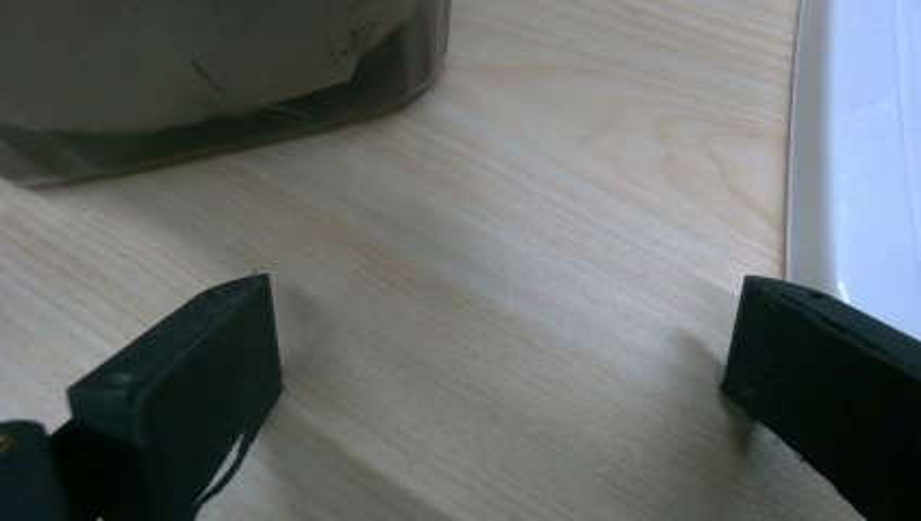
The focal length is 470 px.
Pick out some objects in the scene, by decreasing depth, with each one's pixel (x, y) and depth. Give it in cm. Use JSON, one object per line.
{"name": "white plastic tray", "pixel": [854, 194], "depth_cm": 11.4}
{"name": "transparent plastic container", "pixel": [90, 87], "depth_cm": 9.5}

